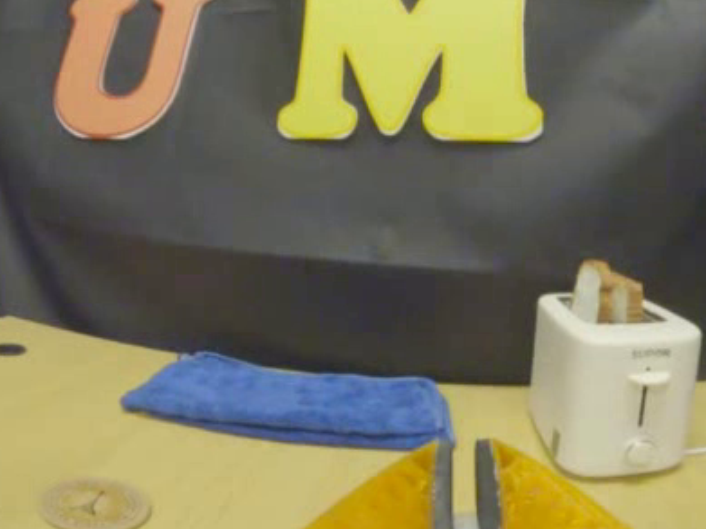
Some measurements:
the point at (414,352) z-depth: 0.766 m
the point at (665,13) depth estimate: 0.561 m
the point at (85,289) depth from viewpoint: 0.926 m
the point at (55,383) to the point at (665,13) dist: 0.919 m
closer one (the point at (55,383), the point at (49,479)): The point at (49,479)
